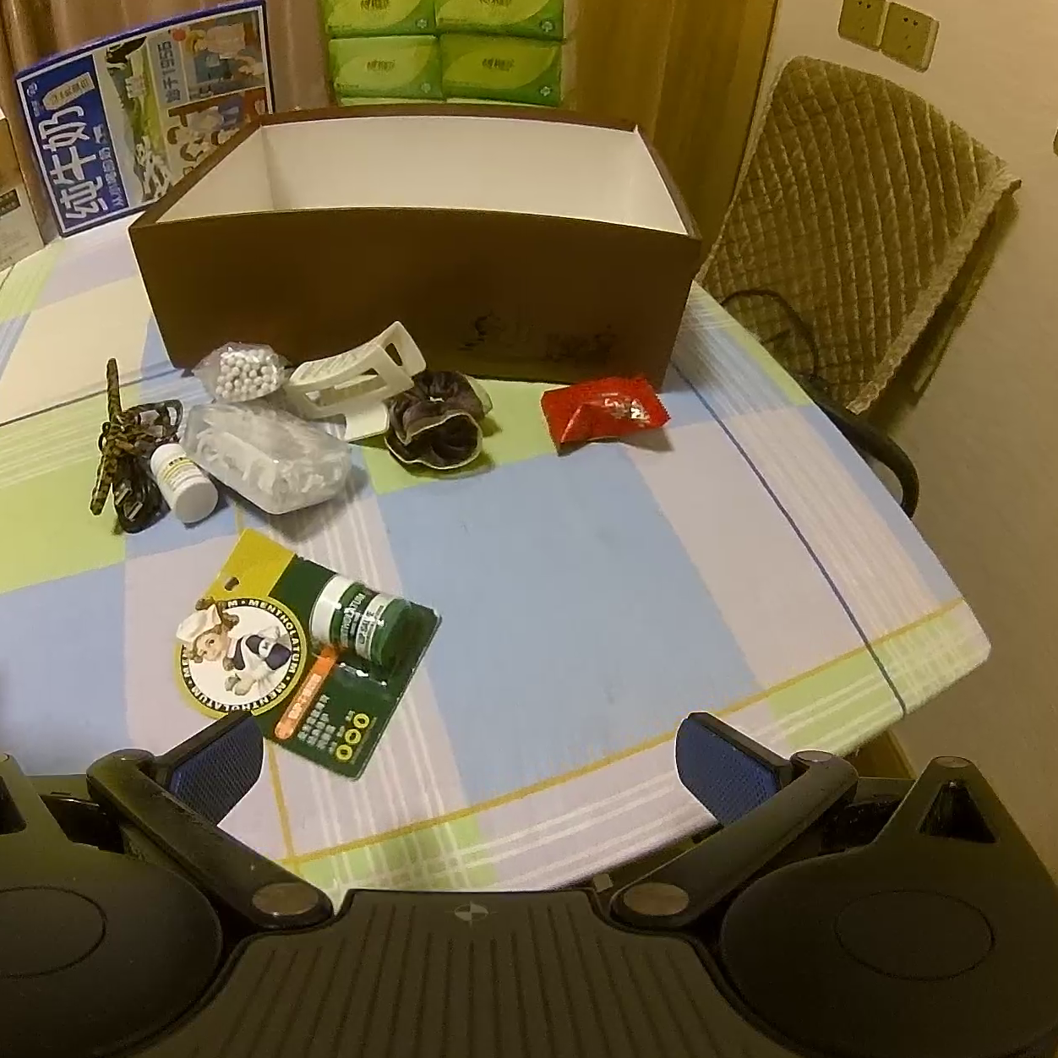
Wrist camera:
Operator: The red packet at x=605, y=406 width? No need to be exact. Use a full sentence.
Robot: A gripper closing on the red packet at x=605, y=406 needs an opening of about 35 mm.
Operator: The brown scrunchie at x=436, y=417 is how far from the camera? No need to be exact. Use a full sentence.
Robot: The distance from the camera to the brown scrunchie at x=436, y=417 is 320 mm.
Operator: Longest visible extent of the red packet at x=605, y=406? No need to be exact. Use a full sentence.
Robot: End to end, the red packet at x=605, y=406 spans about 67 mm.
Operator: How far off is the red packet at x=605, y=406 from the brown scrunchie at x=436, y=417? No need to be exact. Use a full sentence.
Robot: The red packet at x=605, y=406 lies at a distance from the brown scrunchie at x=436, y=417 of about 99 mm.
